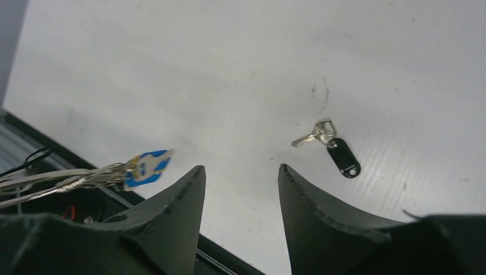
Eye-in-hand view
1. Seen from the wrist camera, should the robot steer its gripper right or left to approach the silver key seen at (322, 134)?
right
2. Which way should the camera pan to push the silver key seen at (322, 134) out of the frame as quickly as possible: right or left?
left
